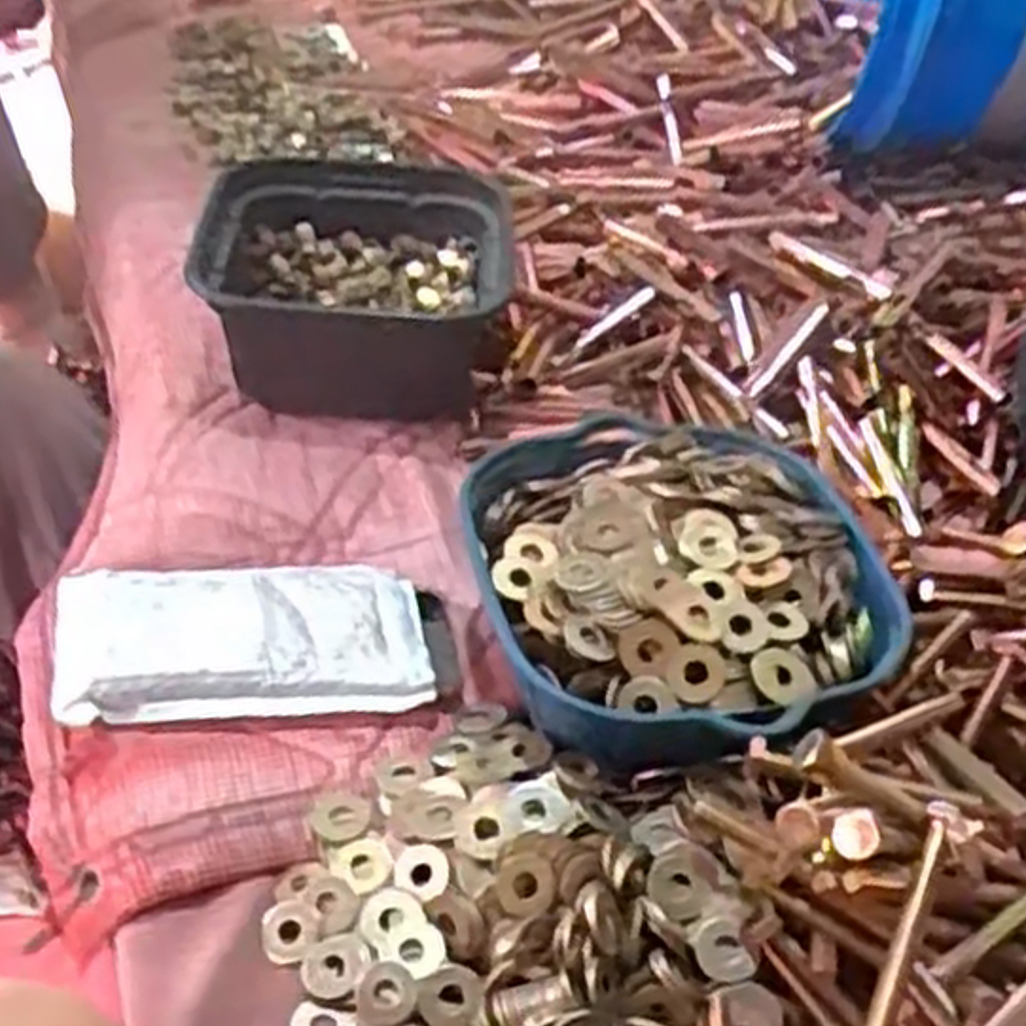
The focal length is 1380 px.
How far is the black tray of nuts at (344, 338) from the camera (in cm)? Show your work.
Edges: (184, 275), (516, 275)
Real span ≈ 18.6 cm
Span in the image = 516 − 184 = 332 px
Distance = focal length × real span ÷ span in the image = 1380 × 18.6 ÷ 332 = 77.3 cm
